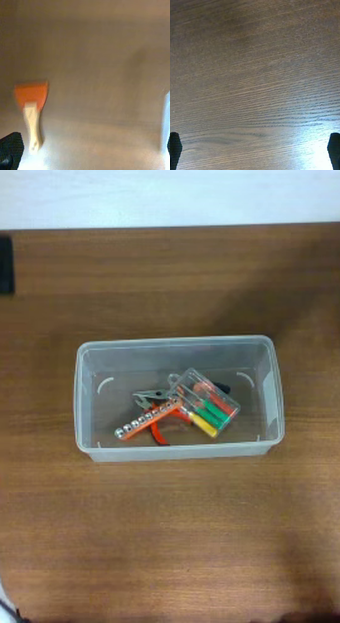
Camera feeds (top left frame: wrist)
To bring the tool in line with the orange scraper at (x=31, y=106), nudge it left.
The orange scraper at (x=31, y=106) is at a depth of 16.5 inches.
